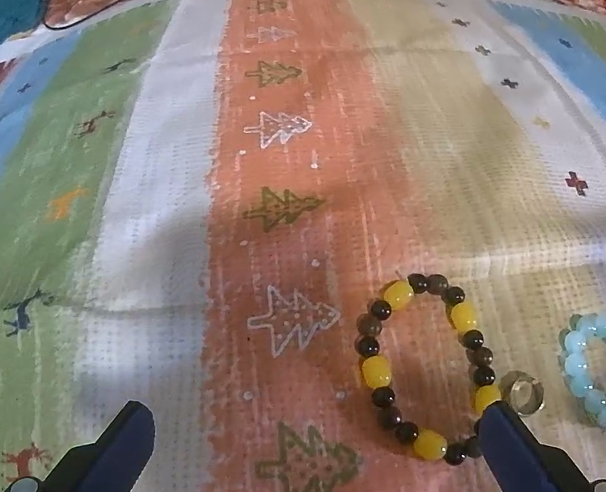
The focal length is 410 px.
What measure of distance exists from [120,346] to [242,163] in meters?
0.126

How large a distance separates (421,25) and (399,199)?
0.241 m

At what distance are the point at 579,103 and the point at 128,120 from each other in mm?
367

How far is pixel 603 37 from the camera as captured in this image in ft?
1.285

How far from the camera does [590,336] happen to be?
6.51 inches

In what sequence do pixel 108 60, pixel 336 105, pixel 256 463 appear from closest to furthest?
pixel 256 463 < pixel 336 105 < pixel 108 60

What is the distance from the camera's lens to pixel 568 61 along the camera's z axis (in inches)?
12.92

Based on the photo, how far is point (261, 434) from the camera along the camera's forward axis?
0.152 m

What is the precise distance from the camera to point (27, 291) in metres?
0.191

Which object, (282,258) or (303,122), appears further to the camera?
(303,122)

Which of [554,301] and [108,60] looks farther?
[108,60]

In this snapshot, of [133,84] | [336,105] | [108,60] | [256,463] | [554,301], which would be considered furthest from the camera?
[108,60]

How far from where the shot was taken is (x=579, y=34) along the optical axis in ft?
1.258

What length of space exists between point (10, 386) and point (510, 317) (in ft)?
0.841

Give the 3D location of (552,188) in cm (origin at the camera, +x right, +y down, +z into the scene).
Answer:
(15.5, -4.0, 21.8)

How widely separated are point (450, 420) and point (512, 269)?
0.086m

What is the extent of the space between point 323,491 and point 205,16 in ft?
1.374

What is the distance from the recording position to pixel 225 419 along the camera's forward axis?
0.155 meters

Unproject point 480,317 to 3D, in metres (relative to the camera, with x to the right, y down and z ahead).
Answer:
(0.085, 0.033, 0.179)

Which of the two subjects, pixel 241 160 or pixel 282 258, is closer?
pixel 282 258

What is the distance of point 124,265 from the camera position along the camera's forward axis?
198 mm

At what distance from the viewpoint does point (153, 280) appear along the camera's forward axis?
0.634 ft

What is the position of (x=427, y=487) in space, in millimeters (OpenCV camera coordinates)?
(51, 97, 138)
